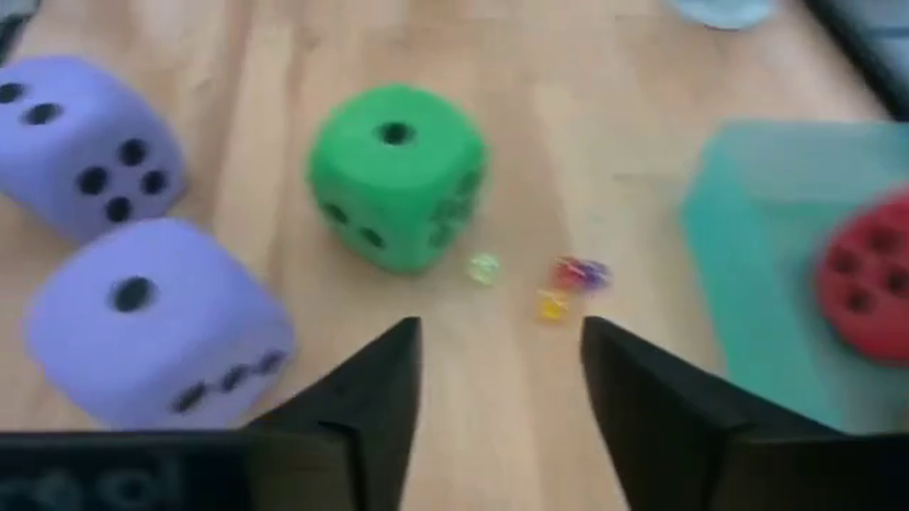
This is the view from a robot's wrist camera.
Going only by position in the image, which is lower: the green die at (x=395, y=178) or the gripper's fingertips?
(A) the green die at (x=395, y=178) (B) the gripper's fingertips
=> B
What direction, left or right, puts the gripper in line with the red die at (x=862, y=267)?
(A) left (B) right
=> B
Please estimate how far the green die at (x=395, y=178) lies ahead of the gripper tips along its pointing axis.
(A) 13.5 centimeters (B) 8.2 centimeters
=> A
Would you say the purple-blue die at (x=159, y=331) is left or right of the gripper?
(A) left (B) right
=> A
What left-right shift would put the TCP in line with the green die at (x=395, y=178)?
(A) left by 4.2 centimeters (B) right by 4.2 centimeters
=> A
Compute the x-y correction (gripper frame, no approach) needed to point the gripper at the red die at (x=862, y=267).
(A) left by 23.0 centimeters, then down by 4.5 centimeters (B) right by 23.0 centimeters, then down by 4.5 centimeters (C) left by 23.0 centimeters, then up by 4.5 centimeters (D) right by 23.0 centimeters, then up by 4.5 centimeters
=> B
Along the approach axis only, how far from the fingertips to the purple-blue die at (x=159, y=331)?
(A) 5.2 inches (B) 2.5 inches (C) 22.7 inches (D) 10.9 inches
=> B
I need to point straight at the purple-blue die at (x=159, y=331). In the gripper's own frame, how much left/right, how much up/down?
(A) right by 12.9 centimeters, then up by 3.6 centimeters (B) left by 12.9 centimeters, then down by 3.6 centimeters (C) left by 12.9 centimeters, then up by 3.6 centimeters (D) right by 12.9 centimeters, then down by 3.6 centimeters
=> B
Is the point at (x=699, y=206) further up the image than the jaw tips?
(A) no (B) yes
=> B
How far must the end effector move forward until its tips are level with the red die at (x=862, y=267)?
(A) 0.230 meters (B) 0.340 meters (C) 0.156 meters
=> C
